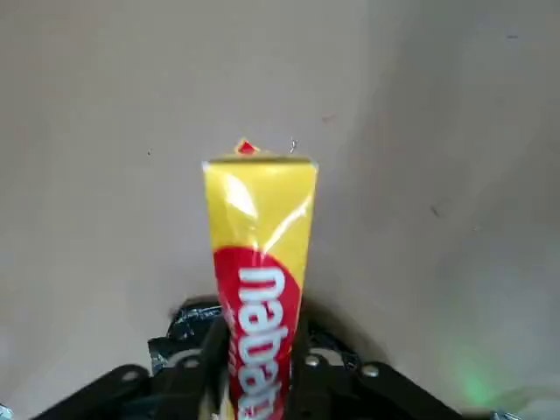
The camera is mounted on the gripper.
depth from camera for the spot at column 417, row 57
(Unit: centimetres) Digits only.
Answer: 36.4
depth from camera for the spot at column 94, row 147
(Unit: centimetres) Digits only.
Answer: 49.1
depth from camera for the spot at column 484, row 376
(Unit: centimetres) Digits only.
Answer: 56.1
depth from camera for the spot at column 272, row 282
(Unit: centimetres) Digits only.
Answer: 11.0
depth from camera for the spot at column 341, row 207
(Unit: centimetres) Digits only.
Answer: 46.4
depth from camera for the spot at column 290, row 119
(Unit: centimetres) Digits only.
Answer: 42.0
